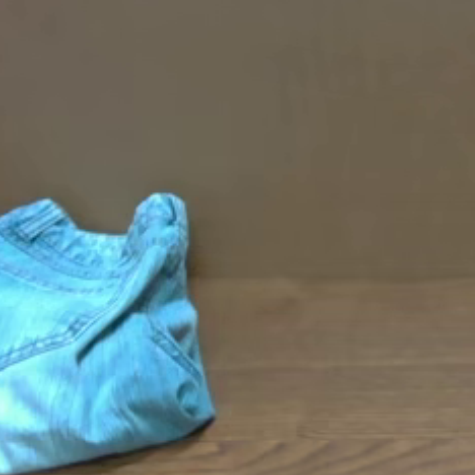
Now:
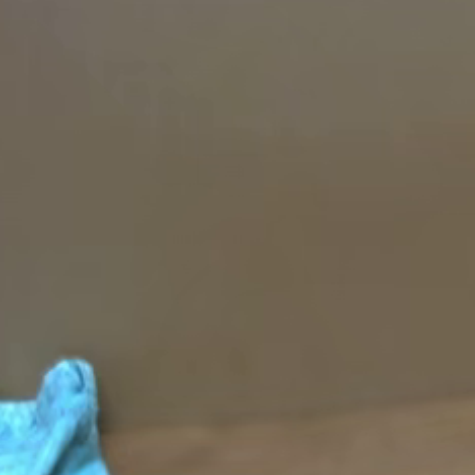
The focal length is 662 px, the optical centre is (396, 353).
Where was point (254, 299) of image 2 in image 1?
[357, 145]
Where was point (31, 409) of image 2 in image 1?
[122, 241]
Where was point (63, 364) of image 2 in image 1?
[156, 196]
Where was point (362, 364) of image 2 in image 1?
[463, 230]
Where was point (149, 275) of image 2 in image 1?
[249, 107]
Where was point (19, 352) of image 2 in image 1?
[113, 181]
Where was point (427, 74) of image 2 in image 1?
out of view
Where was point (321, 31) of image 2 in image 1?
out of view
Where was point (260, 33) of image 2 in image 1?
out of view
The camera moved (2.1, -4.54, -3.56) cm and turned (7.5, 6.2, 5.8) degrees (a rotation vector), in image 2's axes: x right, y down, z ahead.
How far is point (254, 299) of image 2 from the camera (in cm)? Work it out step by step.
Same point in image 1: (357, 145)
Lens distortion: small
Corrected for the turn = (357, 145) rotated by (-7.5, -6.2, -5.8) degrees = (271, 243)
Parallax in y = 243 - 299 = -56 px
Pixels from centre = 243 - 353 = -110 px
Depth = (focal length × move down - pixels from centre × move ahead) / parallax = (662 × (-4.54) - (-110) × (-3.56)) / (-56) = (-3005.48 - 391.6) / (-56) = -3397.08 / (-56) = 60.7 cm
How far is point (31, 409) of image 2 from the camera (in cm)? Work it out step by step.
Same point in image 1: (122, 241)
Lens distortion: small
Corrected for the turn = (122, 241) rotated by (-7.5, -6.2, -5.8) degrees = (31, 358)
Parallax in y = 358 - 409 = -51 px
Pixels from centre = 358 - 353 = 5 px
Depth = (focal length × move down - pixels from centre × move ahead) / parallax = (662 × (-4.54) - 5 × (-3.56)) / (-51) = (-3005.48 - (-17.8)) / (-51) = -2987.68 / (-51) = 58.6 cm
